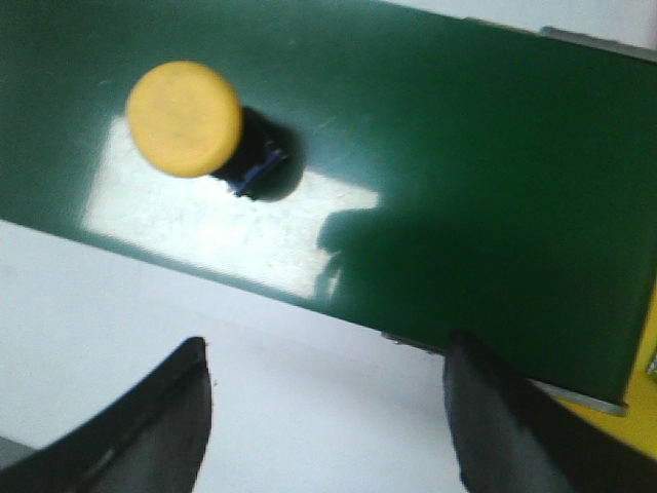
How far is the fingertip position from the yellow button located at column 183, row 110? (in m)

roughly 0.069 m

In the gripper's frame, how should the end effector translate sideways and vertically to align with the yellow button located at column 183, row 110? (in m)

0.034 m to the left / 0.057 m up

